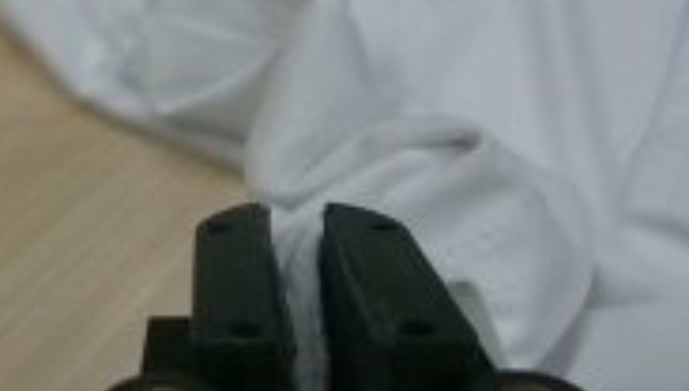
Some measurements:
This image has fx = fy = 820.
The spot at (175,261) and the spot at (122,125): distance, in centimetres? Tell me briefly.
~3.6 centimeters
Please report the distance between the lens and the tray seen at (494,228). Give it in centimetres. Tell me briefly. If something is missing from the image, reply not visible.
not visible
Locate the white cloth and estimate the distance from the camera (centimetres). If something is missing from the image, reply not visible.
(656,46), 19.9 centimeters
